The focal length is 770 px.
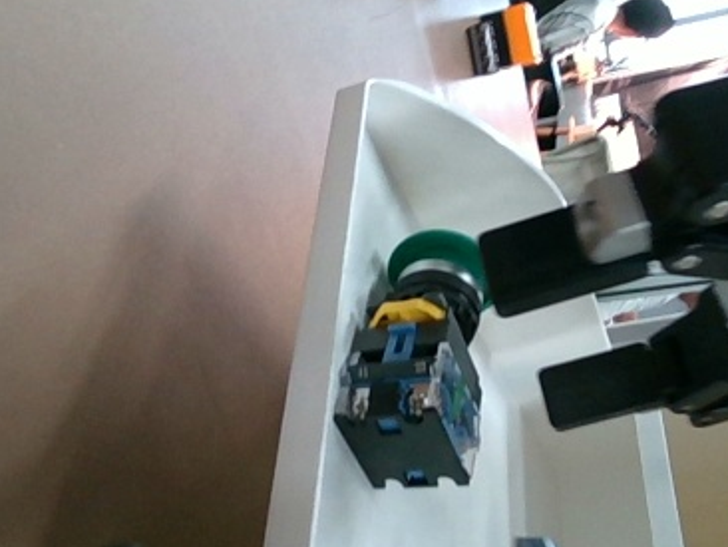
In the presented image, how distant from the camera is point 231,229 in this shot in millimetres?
330

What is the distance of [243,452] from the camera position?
0.310 m

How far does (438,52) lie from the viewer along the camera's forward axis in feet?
2.609

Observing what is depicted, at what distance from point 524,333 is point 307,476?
22.4cm

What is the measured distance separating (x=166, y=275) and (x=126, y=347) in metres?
0.036

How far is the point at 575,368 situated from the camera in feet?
1.014

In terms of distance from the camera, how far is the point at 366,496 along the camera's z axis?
0.240 meters

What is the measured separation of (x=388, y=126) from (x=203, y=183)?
0.081 meters

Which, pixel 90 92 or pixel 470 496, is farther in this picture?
pixel 470 496

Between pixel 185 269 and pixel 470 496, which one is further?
pixel 470 496

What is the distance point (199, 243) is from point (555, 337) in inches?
7.12

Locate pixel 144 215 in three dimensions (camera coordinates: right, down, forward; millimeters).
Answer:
(-77, -20, 274)

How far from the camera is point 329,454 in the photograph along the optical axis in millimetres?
217

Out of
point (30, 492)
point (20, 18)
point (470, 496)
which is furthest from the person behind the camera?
point (470, 496)

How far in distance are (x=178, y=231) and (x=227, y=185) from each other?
0.049 metres

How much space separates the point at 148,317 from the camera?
267 mm

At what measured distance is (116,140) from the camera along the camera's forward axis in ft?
0.873

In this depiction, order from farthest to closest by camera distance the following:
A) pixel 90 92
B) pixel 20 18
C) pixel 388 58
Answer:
pixel 388 58
pixel 90 92
pixel 20 18

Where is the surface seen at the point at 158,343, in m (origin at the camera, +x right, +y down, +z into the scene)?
(-0.071, 0.024, 0.269)

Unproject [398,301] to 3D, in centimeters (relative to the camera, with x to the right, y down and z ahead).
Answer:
(1.2, 0.9, 25.4)

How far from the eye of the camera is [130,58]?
0.924 feet

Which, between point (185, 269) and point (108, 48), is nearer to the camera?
point (108, 48)

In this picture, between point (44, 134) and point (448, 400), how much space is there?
0.145 m
